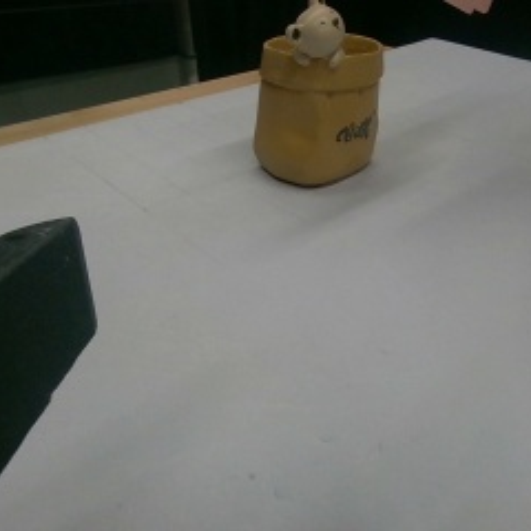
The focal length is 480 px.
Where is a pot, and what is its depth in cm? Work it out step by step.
Location: (317, 107)
Endpoints: (260, 88), (377, 100)
Size in the image = sqrt((377 - 260)^2 + (100 - 88)^2) = 118 px
Physical size ≈ 7.2 cm
Depth = focal length * physical size / size in the image = 480 * 7.2 / 118 = 29.3 cm
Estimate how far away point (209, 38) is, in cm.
176.1
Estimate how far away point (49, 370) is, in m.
0.07
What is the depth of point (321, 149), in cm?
29.1
